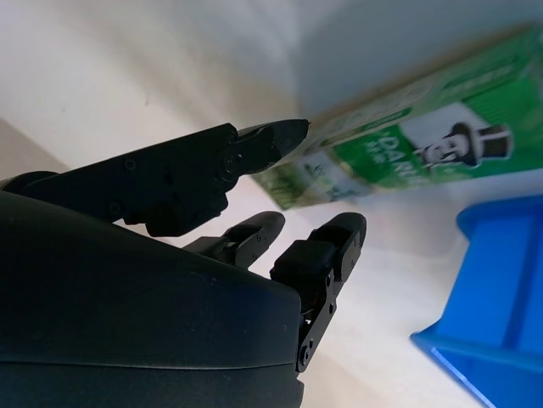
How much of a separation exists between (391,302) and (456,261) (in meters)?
0.11

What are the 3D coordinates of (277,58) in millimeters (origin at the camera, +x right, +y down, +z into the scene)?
(-1, -75, 170)

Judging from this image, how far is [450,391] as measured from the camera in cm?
38.4

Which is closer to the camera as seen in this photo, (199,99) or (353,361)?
(199,99)

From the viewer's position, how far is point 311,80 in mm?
168

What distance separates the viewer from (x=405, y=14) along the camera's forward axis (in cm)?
12.1

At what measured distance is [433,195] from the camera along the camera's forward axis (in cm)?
17.7

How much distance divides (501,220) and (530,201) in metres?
0.02

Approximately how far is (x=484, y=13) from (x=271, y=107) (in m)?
0.12

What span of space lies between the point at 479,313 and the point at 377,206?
0.09 m

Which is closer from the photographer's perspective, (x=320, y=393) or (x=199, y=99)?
(x=199, y=99)

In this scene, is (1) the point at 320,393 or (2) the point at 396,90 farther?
(1) the point at 320,393

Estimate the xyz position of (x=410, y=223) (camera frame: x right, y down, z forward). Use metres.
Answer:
(0.081, 0.012, 0.205)

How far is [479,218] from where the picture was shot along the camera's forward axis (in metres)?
0.17

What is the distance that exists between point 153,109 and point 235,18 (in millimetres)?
142

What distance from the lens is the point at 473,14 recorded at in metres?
0.11

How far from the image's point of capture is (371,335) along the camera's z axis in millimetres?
394

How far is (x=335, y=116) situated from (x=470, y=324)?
113 mm

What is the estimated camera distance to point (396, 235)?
221mm

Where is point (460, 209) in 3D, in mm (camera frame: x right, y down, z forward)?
(95, 2, 174)

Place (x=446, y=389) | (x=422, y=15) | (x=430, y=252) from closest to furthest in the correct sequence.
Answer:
(x=422, y=15), (x=430, y=252), (x=446, y=389)

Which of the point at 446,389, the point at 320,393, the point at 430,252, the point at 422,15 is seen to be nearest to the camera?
the point at 422,15

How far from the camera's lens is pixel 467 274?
0.508 feet
